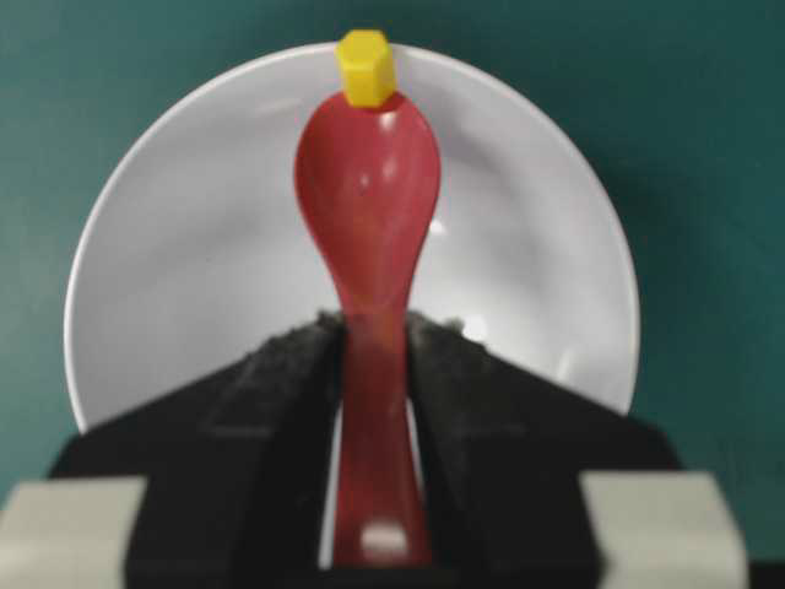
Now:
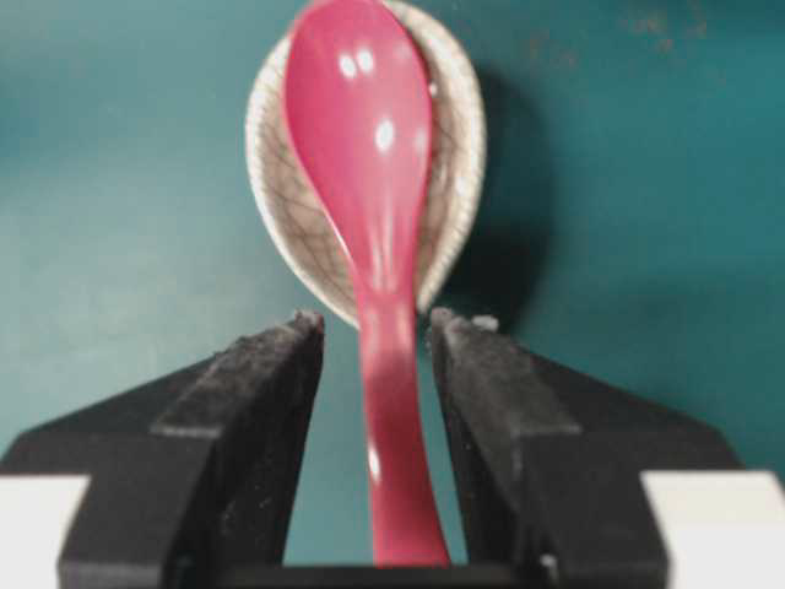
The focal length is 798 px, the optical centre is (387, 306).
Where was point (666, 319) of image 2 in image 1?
out of view
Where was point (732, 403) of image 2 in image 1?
out of view
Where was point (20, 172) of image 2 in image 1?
out of view
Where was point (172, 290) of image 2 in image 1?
out of view
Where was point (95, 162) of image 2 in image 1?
out of view
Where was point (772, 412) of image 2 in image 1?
out of view
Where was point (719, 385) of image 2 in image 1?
out of view
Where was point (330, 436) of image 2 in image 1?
out of view
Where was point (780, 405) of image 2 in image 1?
out of view
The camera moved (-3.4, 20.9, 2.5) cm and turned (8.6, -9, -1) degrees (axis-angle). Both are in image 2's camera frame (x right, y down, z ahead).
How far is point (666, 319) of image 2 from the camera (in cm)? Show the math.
Same point in image 1: out of view, so can't triangulate
Depth by eye: about 20.4 cm
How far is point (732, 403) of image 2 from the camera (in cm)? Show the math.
Same point in image 1: out of view, so can't triangulate
Depth by eye: about 19.4 cm
